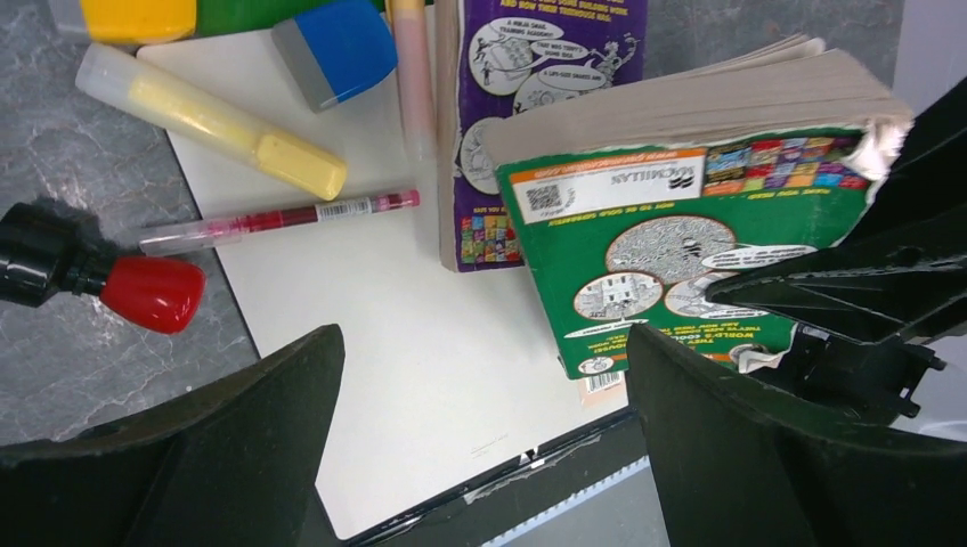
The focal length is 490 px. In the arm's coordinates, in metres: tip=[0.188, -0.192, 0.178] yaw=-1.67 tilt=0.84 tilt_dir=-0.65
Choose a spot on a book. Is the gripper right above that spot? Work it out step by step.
Book: at (687, 177)
Spot straight below the gripper: (346, 261)
Gap right in the image ≈ 0.081 m
Gap up in the image ≈ 0.047 m
Image right, in the arm's axes = (cos(yaw), sin(yaw)) = (cos(-1.67), sin(-1.67)) = (-0.099, -0.995)
Image up, in the arm's axes = (-sin(yaw), cos(yaw)) = (0.995, -0.099)
Move = gap right × image right + gap up × image up = 0.081 × (-0.099, -0.995) + 0.047 × (0.995, -0.099) = (0.039, -0.085) m
Target = tip + move = (0.188, -0.192) + (0.039, -0.085) = (0.227, -0.277) m
Length of the move = √(0.039² + (-0.085)²) = 0.094 m
Lined up (within 0.02 m)? 0.094 ≥ 0.02, so no
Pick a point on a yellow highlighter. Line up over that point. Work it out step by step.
Yellow highlighter: at (126, 82)
Spot straight below the gripper: (346, 261)
Gap right in the image ≈ -0.093 m
Gap up in the image ≈ 0.089 m
Image right, in the arm's axes = (cos(yaw), sin(yaw)) = (cos(-1.67), sin(-1.67)) = (-0.099, -0.995)
Image up, in the arm's axes = (-sin(yaw), cos(yaw)) = (0.995, -0.099)
Move = gap right × image right + gap up × image up = -0.093 × (-0.099, -0.995) + 0.089 × (0.995, -0.099) = (0.098, 0.084) m
Target = tip + move = (0.188, -0.192) + (0.098, 0.084) = (0.286, -0.108) m
Length of the move = √(0.098² + 0.084²) = 0.129 m
Lined up before moving (within 0.02 m)? 0.129 ≥ 0.02, so no
